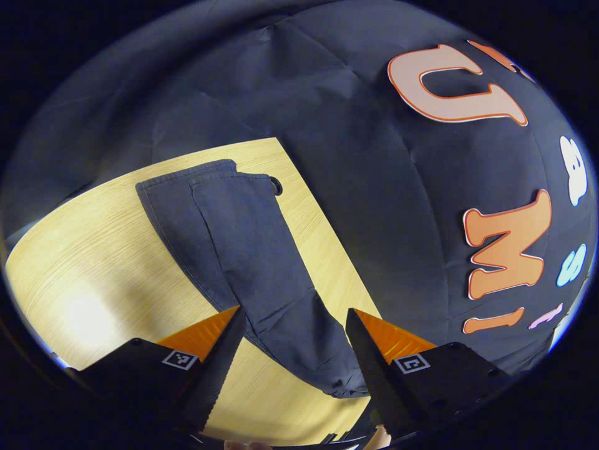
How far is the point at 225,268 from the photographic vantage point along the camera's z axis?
31.2 centimetres

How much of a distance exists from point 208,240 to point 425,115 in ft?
1.780

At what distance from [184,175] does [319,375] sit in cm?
55.4

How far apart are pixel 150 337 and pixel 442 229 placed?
0.684 meters

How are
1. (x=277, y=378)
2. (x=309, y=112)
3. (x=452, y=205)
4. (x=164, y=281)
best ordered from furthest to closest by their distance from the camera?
1. (x=309, y=112)
2. (x=452, y=205)
3. (x=277, y=378)
4. (x=164, y=281)

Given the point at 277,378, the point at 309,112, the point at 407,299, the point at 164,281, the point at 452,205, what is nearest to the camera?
the point at 164,281

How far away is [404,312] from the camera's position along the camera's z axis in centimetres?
71.0

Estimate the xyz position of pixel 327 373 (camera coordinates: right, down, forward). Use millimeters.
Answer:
(68, 401, 349)

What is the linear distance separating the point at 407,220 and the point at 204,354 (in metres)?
0.584

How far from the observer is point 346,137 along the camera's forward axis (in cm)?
50.4

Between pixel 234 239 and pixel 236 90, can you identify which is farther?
pixel 236 90

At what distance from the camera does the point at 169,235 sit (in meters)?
0.254

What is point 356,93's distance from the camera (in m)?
0.412

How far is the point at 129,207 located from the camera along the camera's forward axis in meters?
0.217

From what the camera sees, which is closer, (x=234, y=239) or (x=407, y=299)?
(x=234, y=239)

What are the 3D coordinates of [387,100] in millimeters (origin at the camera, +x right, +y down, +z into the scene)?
(223, -358, 375)

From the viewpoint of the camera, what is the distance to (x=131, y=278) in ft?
0.621

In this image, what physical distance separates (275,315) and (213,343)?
0.970ft

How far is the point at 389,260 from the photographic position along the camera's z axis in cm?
62.6

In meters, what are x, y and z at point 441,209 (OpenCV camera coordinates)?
(0.381, -0.050, 0.437)

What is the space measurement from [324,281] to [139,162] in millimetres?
861

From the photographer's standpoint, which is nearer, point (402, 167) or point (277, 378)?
point (277, 378)

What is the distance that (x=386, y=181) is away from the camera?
50.4cm
